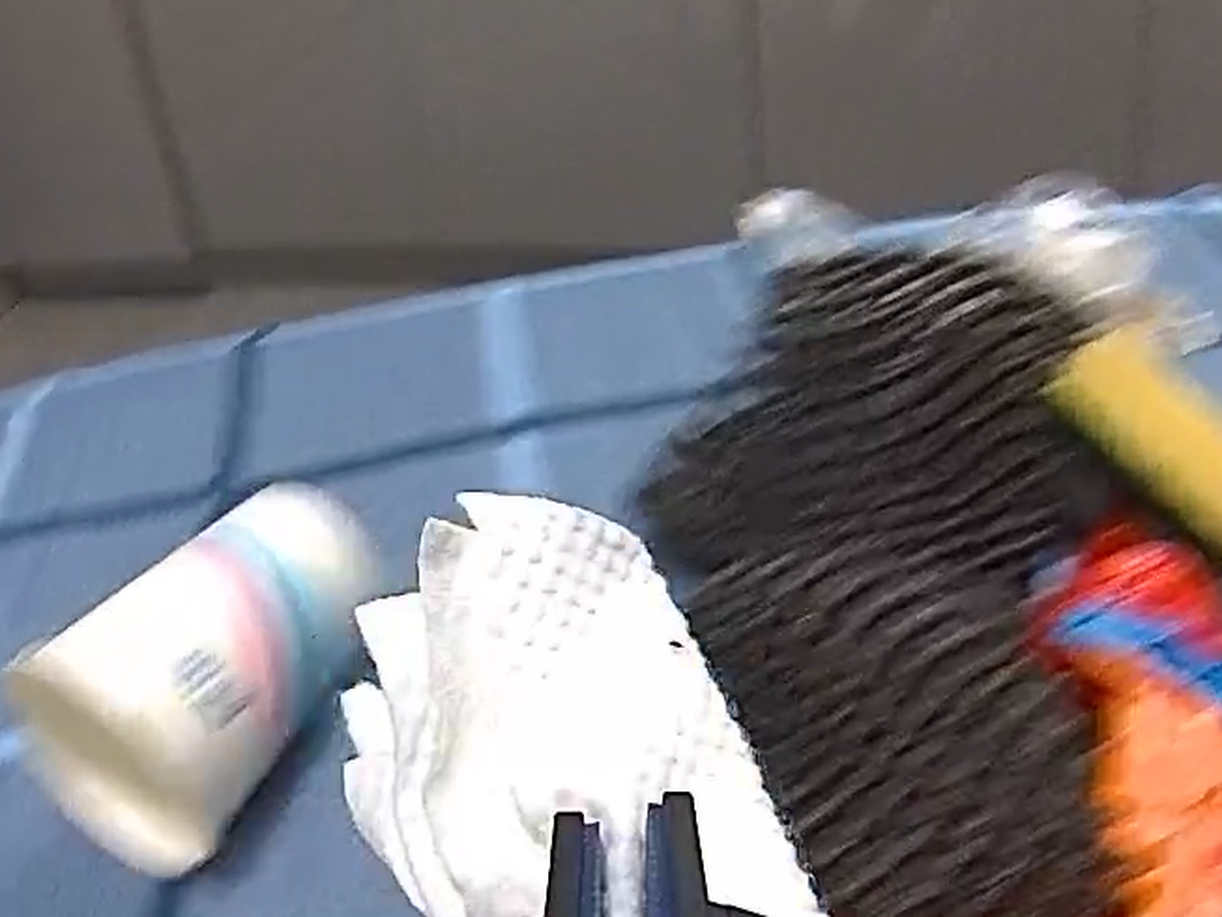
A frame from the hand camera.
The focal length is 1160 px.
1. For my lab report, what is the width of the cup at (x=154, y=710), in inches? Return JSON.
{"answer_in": 2.2}
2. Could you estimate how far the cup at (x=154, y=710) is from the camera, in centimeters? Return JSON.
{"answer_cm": 24.9}
